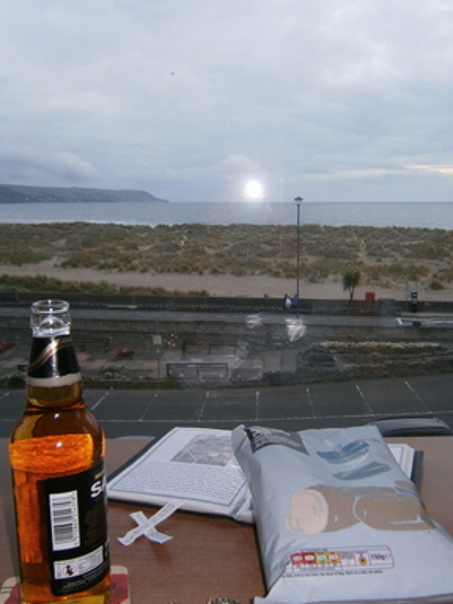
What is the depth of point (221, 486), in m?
0.684
